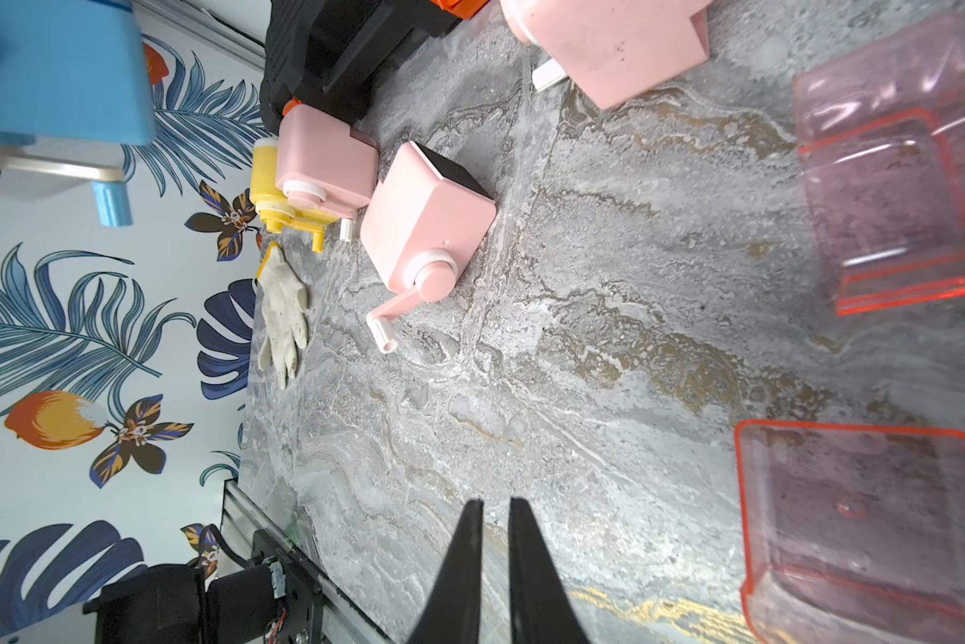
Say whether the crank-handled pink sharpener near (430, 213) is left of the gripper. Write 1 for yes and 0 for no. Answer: 1
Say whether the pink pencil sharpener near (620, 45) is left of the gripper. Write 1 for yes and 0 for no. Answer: 0
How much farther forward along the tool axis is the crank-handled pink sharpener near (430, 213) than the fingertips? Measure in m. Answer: Roughly 0.16 m ahead of the tips.
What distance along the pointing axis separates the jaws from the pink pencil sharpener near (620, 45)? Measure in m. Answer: Estimated 0.12 m.
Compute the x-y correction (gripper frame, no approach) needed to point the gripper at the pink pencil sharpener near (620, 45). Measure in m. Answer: To line the gripper up with the pink pencil sharpener near (620, 45) in its own frame, it should move 0.05 m to the right and 0.11 m up.
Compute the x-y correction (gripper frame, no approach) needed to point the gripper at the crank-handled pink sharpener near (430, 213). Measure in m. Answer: It's 0.04 m to the left and 0.04 m up in the gripper's frame.
